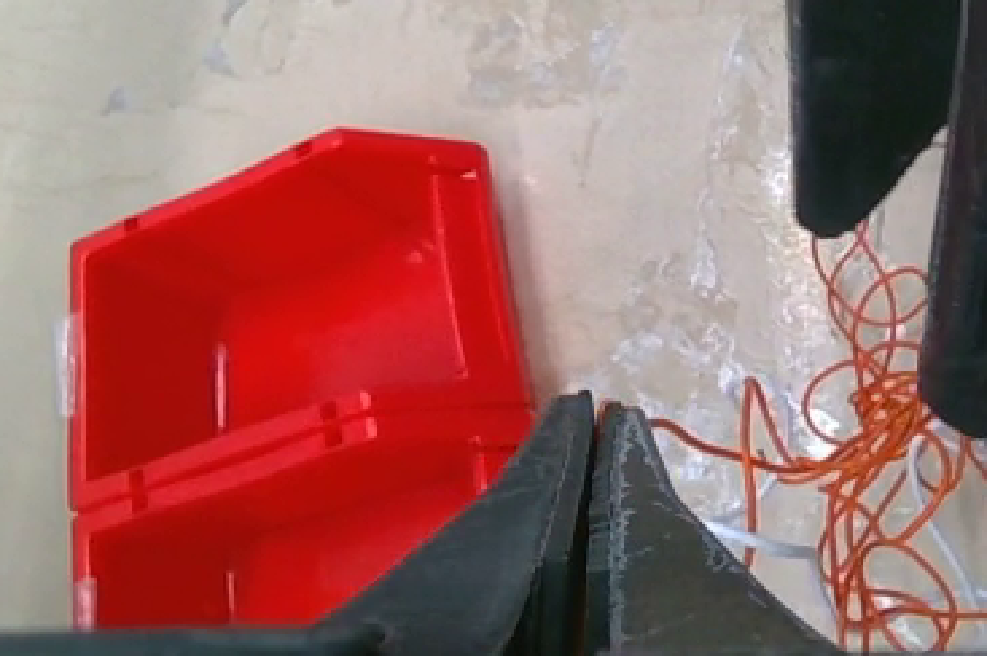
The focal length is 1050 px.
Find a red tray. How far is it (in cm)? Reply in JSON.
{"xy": [329, 280], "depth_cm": 49.6}
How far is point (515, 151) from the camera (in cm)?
48.6
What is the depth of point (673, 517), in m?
0.10
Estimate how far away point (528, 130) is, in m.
0.49
